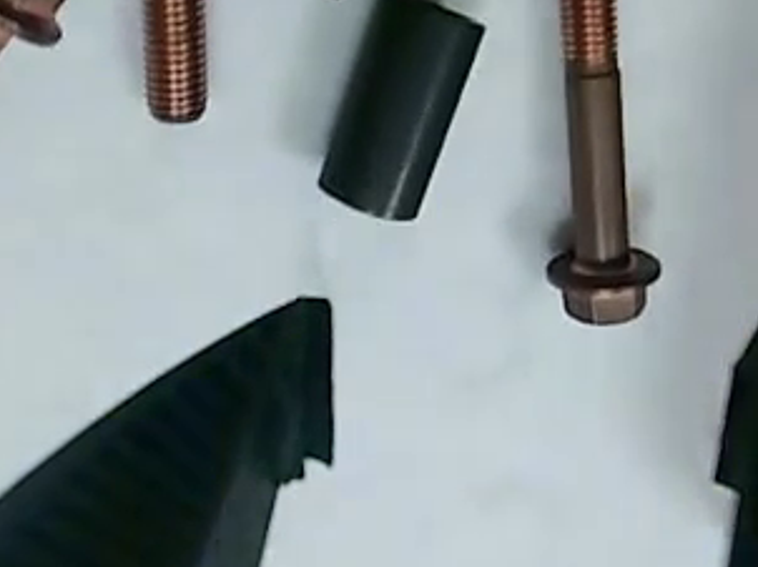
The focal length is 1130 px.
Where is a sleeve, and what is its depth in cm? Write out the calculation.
Position in the image: (402, 96)
Endpoints: (359, 211), (435, 4)
Size in the image = √((435 - 359)² + (211 - 4)²) = 221 px
Actual size ≈ 3.5 cm
Depth = focal length × actual size / size in the image = 1130 × 3.5 / 221 = 17.9 cm
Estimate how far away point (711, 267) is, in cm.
22.6
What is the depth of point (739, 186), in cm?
22.3
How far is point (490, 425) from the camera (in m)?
0.221
